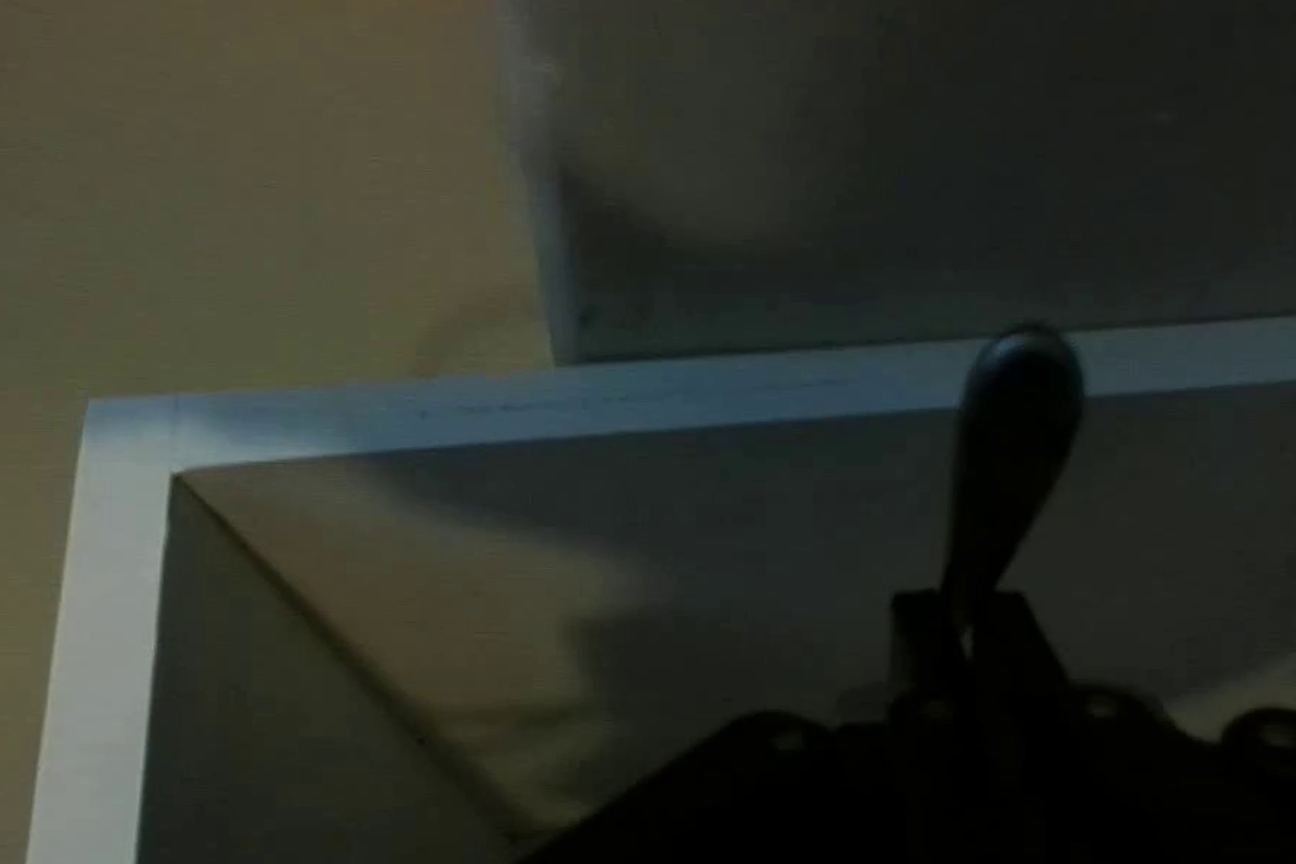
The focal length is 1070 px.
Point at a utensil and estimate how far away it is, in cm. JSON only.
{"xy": [1017, 429], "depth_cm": 11.2}
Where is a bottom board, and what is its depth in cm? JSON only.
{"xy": [708, 391], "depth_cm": 17.4}
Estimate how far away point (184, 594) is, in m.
0.161
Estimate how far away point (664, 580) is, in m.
0.228
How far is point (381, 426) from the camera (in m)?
0.166
